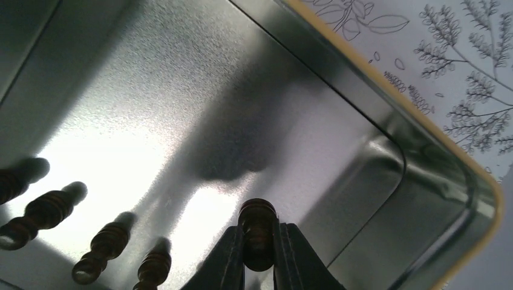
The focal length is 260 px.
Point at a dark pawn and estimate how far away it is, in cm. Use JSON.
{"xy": [47, 211], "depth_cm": 11.8}
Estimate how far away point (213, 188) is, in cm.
13.4
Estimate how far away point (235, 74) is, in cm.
12.1
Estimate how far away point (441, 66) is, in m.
0.134
